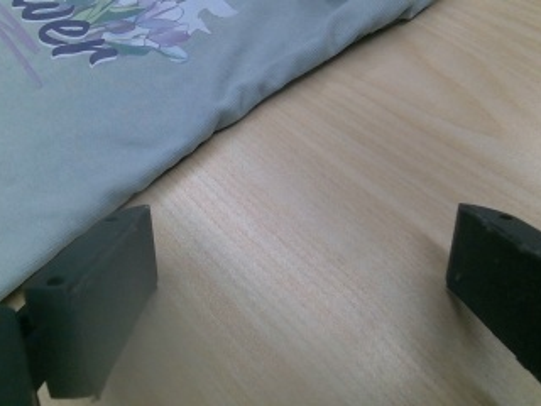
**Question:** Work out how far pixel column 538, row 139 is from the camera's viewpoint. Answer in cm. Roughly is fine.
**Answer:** Approx. 13 cm

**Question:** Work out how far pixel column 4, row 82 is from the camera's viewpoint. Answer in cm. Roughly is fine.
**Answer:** Approx. 14 cm

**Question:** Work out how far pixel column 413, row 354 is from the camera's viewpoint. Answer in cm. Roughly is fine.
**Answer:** Approx. 9 cm

